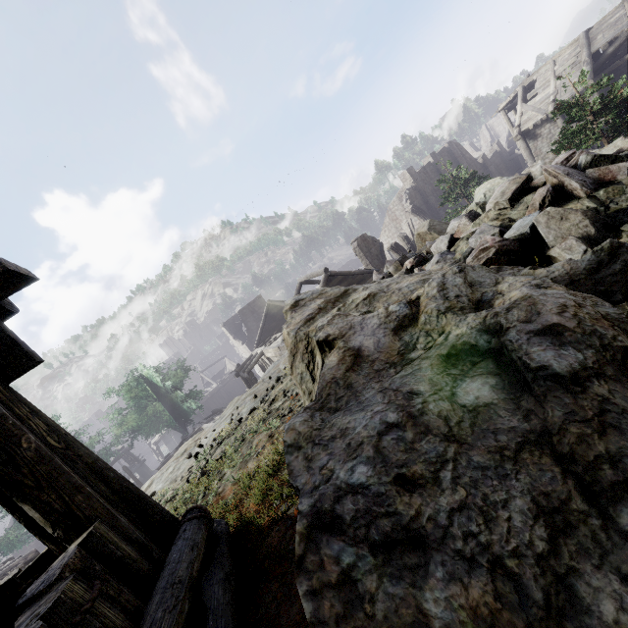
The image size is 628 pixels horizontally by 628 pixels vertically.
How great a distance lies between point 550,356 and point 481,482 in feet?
2.53

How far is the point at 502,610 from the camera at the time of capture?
3.16 feet

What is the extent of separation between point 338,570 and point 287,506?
6.56 feet

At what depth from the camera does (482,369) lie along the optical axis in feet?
6.02

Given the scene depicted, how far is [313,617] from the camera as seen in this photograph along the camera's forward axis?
1.00 metres

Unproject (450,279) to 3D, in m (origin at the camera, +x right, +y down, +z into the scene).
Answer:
(1.26, -0.32, 2.90)

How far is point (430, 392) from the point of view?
1.72 metres

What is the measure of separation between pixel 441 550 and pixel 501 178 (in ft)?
26.5

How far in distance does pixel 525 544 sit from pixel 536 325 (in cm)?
117

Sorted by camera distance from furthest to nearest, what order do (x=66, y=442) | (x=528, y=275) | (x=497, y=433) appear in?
(x=528, y=275), (x=66, y=442), (x=497, y=433)

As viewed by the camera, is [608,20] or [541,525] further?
[608,20]

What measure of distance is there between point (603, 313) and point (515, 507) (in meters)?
1.38

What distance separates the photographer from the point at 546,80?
24.7 m

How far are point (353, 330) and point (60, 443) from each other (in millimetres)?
2459

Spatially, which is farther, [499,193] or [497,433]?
[499,193]

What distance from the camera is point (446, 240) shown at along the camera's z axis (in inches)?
228

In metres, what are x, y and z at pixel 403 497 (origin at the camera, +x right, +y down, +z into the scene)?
(0.35, 0.72, 1.24)

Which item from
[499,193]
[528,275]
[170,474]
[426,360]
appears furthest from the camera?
[170,474]

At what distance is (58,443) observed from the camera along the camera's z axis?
7.87 ft

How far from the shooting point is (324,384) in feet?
6.96

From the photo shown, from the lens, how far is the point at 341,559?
3.57 ft

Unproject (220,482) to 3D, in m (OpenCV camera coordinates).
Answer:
(-1.30, 2.33, 4.36)

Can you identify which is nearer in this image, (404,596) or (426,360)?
(404,596)
